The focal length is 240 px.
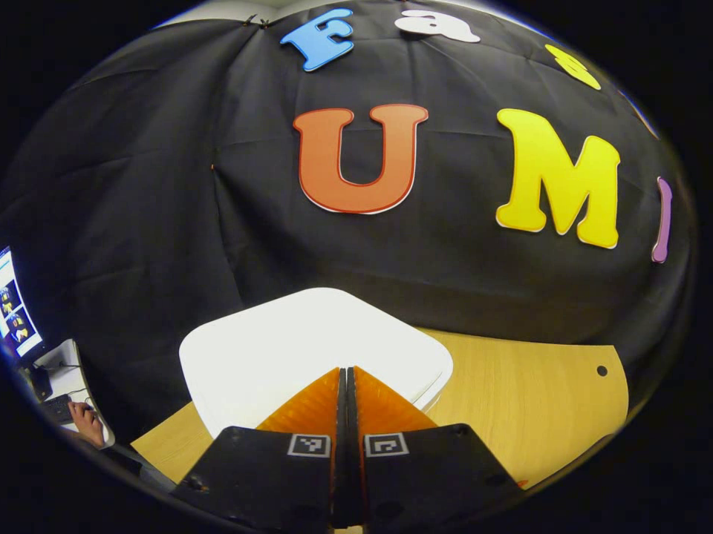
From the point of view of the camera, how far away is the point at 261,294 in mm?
666

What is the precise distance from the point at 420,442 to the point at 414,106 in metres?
0.576

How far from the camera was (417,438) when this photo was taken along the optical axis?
6.1cm

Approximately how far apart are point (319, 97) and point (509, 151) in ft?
1.491

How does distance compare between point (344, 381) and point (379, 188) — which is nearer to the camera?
point (344, 381)

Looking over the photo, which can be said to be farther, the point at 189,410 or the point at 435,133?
the point at 435,133

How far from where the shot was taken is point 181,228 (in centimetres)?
51.6

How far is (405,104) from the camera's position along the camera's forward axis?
1.286 feet

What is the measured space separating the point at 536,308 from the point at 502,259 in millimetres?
183

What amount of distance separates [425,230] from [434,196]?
0.274 feet

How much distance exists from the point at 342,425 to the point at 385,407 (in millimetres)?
26

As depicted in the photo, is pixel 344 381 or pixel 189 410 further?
pixel 189 410

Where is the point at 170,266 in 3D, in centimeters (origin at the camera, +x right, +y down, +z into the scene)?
(-51.1, -0.6, 50.8)

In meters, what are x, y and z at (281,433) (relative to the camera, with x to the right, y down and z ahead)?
(-0.028, 0.070, 0.064)

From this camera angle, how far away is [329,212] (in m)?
0.525

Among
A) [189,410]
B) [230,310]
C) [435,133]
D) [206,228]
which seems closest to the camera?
[189,410]

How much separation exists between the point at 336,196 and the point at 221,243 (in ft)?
1.261

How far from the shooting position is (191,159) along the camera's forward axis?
483 millimetres

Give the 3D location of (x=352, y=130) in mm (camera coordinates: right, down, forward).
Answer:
(-7, -343, 447)

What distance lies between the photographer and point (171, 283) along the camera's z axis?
514 mm

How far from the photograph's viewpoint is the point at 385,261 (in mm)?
524

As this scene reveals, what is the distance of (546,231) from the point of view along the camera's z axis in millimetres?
384

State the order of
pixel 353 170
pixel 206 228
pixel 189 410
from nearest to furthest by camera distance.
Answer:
pixel 189 410
pixel 353 170
pixel 206 228
